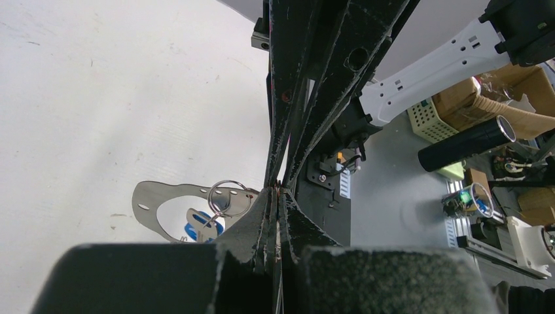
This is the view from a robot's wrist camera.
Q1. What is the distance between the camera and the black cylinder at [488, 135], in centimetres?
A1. I'd estimate 66.0 centimetres.

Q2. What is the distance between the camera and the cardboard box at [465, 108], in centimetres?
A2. I'd estimate 70.1 centimetres.

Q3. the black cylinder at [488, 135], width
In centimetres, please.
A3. 6.5 centimetres wide.

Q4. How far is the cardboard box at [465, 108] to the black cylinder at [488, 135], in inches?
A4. Looks like 3.4 inches.

